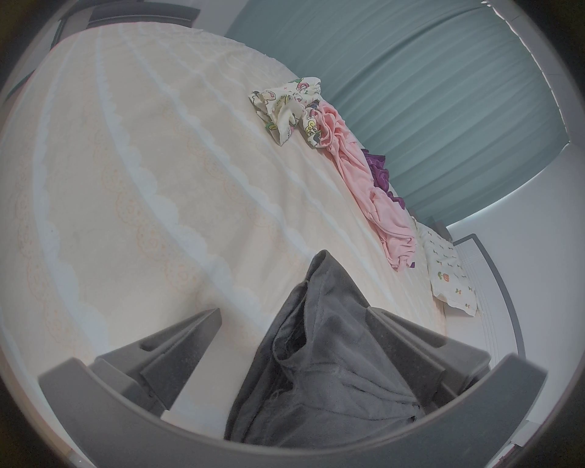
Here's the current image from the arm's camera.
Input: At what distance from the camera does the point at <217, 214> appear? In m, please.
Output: ~0.116 m.
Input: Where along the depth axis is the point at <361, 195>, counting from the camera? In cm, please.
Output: ~31.2 cm.
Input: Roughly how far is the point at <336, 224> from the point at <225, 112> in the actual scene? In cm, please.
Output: ~22.1 cm.
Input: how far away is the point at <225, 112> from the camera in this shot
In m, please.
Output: ~0.172 m.
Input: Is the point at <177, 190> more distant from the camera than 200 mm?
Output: No.
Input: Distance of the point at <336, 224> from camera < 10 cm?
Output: No.
